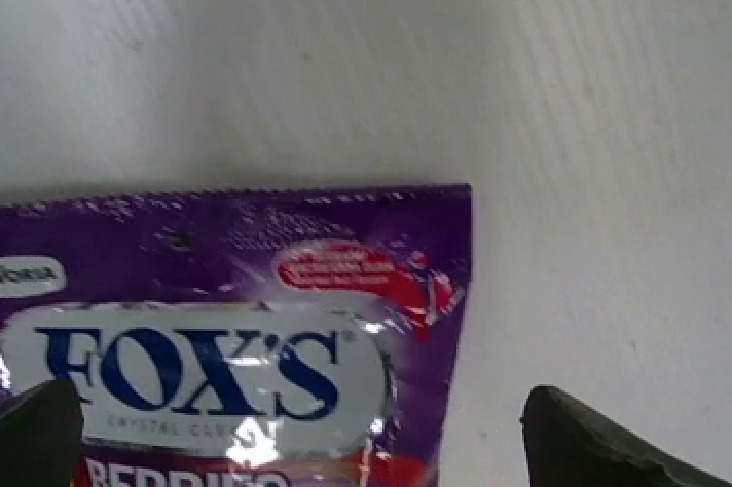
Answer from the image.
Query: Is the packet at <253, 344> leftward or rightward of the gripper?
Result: left
